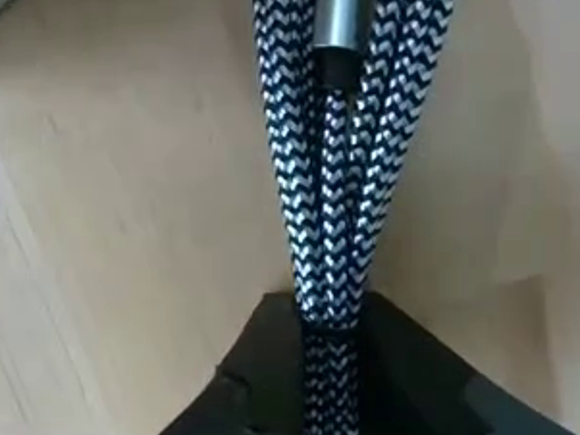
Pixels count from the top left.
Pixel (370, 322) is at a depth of 0.091 m.
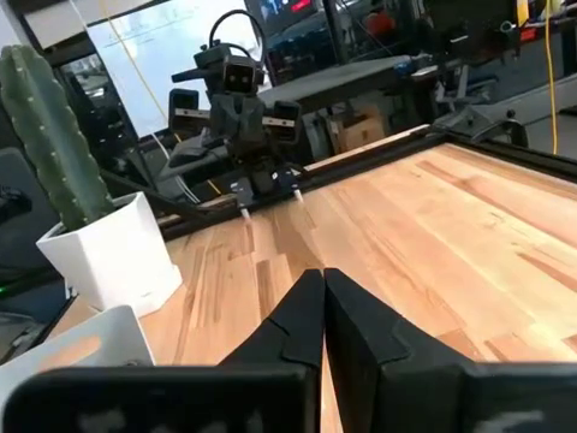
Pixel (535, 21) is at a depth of 2.418 m.
